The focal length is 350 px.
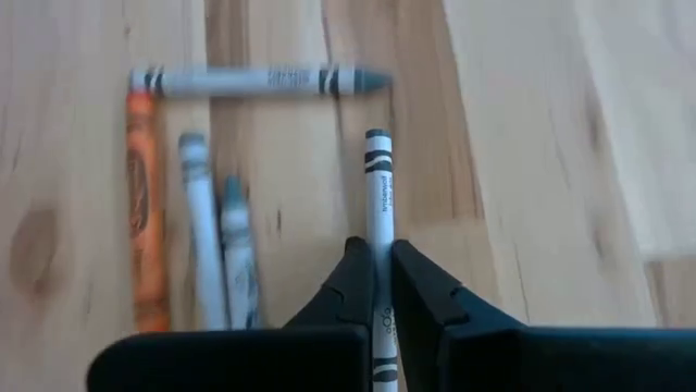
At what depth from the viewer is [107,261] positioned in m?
0.116

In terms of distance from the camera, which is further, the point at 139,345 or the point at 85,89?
the point at 85,89

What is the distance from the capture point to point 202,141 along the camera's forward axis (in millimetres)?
117

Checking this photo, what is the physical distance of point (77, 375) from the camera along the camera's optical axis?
111mm

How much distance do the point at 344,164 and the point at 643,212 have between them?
0.093m

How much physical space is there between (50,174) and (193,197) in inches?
2.25

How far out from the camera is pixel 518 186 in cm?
11.0

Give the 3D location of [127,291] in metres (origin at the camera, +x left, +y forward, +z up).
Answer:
(0.074, 0.114, -0.031)

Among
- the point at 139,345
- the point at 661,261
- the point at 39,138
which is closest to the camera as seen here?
the point at 139,345

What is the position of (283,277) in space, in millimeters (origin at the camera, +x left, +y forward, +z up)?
(23, 111, -26)

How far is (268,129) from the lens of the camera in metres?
0.119

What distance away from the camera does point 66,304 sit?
0.115 metres

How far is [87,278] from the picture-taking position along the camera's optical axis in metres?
0.115

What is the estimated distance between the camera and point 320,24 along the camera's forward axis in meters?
0.123

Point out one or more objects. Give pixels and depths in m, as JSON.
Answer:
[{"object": "orange crayon", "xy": [143, 207], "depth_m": 0.111}, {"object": "slim grey paper-wrapped crayon", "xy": [378, 196], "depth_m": 0.104}]

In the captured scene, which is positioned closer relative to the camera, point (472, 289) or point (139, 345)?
point (139, 345)

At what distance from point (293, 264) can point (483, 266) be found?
59mm

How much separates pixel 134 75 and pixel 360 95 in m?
0.077
